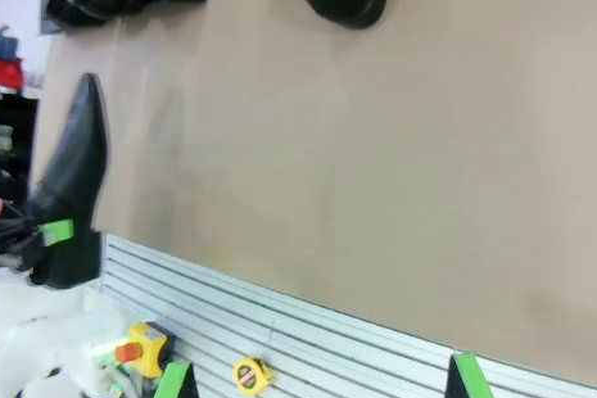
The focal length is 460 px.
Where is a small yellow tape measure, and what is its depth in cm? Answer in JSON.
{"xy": [253, 376], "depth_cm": 69.6}
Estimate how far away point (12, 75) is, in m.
1.45
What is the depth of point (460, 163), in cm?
40.0
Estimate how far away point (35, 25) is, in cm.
318.9
